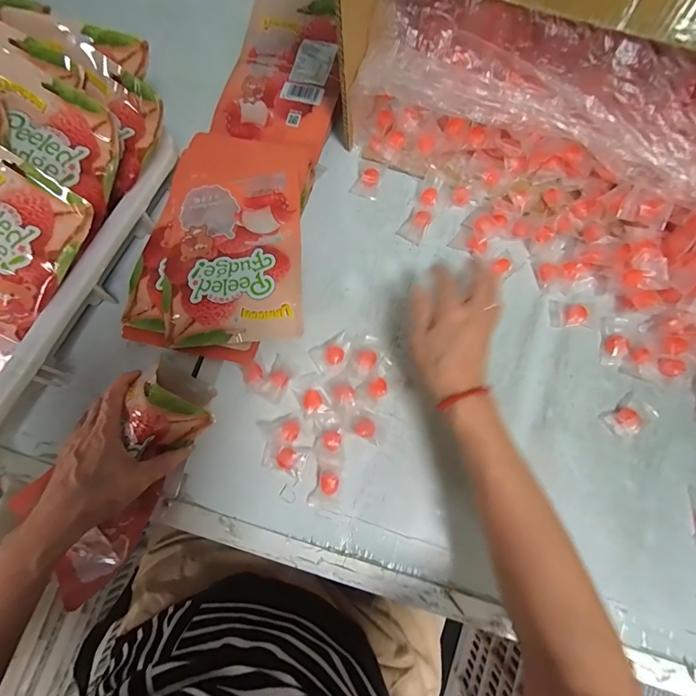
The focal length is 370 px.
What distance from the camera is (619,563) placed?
1.196ft

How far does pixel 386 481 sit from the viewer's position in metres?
0.385

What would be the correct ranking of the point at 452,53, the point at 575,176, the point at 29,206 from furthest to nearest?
the point at 575,176 > the point at 452,53 > the point at 29,206

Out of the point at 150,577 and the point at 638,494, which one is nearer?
the point at 638,494

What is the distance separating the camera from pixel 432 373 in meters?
0.330

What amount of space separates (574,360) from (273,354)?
342mm

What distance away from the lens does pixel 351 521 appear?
14.86 inches

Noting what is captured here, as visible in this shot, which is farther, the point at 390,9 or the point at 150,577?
the point at 150,577

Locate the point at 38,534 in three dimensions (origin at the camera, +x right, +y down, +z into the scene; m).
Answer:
(-0.234, 0.141, 0.278)

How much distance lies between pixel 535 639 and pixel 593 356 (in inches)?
11.50

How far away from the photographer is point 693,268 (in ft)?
1.265

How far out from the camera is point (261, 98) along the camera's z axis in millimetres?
480

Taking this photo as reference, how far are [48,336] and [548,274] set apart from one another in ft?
1.762

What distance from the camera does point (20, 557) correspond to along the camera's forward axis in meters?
0.271

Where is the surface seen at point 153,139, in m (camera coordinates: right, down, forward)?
(-0.211, -0.226, 0.398)

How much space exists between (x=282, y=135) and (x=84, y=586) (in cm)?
52.3

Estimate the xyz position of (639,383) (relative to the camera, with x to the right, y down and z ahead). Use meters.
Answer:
(0.325, 0.040, 0.409)

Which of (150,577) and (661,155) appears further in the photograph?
(150,577)

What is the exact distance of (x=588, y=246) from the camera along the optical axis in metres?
0.426

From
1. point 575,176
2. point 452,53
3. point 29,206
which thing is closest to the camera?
point 29,206

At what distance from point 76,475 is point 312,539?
0.720 feet

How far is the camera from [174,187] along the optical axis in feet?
1.506

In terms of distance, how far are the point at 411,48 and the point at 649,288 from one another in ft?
1.164
